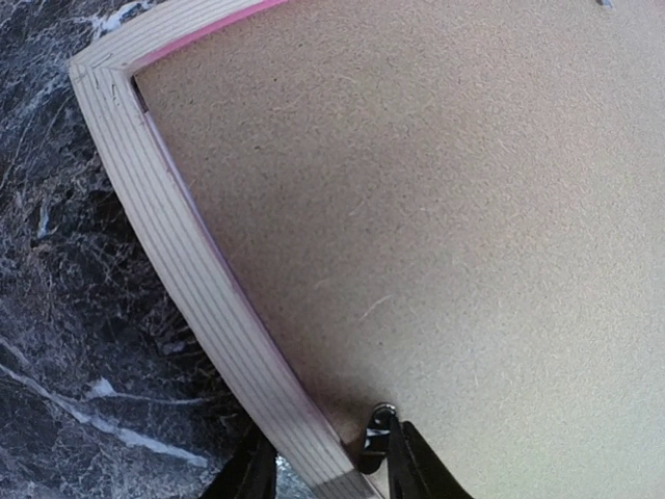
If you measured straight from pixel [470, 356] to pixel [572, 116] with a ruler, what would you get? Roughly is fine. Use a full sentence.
The distance separating pixel [470, 356] and pixel [572, 116] is roughly 9 cm.
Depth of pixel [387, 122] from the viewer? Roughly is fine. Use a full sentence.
Along the camera's viewing axis, pixel [387, 122] is 9 cm out.
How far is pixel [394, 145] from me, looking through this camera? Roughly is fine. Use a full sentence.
The estimated depth of pixel [394, 145] from the camera is 9 cm.
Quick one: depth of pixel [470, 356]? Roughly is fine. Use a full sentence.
Pixel [470, 356] is at a depth of 10 cm.
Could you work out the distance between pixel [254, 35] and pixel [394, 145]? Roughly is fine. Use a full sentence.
From pixel [254, 35] to pixel [394, 145] it is 5 cm.
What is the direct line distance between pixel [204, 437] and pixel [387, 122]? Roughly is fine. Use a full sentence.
The actual distance between pixel [204, 437] and pixel [387, 122] is close to 11 cm.
